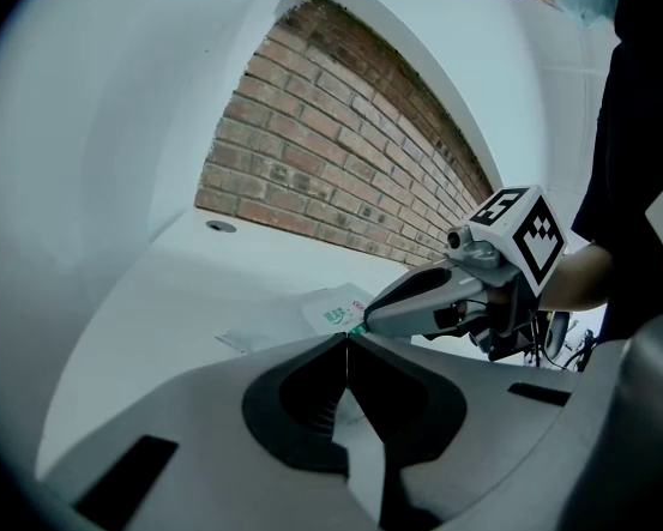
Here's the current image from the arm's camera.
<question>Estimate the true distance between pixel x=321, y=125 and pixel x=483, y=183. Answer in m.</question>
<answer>I'd say 1.137 m.</answer>
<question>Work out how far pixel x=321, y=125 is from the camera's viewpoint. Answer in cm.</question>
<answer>I'd estimate 41.9 cm.</answer>
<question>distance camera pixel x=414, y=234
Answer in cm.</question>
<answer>About 79.4 cm.</answer>
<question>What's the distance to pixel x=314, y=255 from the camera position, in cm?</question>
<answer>Maybe 45.8 cm.</answer>
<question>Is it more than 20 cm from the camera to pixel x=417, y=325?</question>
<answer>No.</answer>
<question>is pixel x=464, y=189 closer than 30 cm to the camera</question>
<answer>No.</answer>
